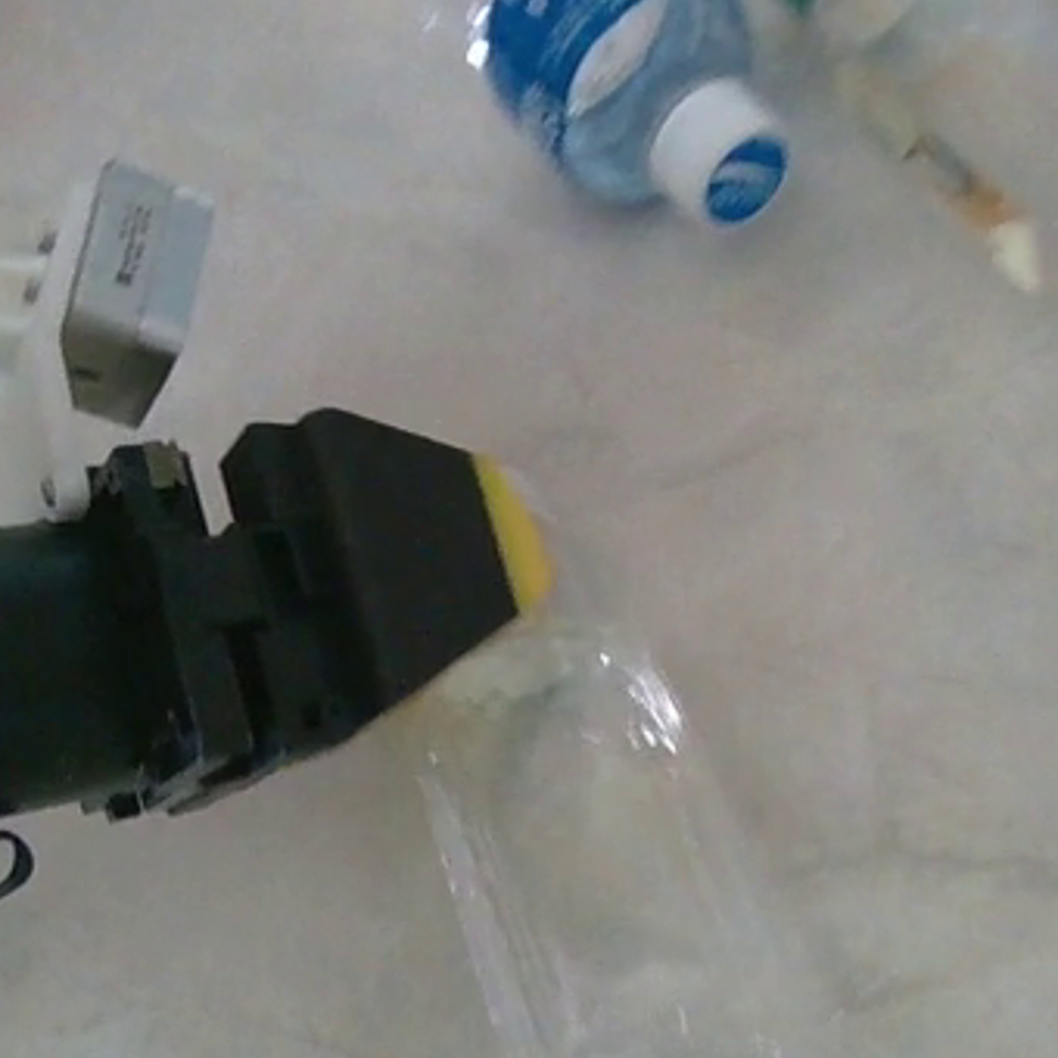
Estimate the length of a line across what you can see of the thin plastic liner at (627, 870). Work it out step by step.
Real size: about 7.2 cm
Edges: (465, 929), (737, 831)
Apparent size = sqrt((737 - 465)^2 + (929 - 831)^2) = 289 px
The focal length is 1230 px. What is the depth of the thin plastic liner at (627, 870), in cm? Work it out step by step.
Depth = focal length * real size / apparent size = 1230 * 7.2 / 289 = 30.6 cm
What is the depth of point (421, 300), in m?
0.387
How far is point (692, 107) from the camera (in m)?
0.304
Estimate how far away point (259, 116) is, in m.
0.456
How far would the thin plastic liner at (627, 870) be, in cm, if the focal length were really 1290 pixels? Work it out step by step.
Depth = focal length * real size / apparent size = 1290 * 7.2 / 289 = 32.1 cm
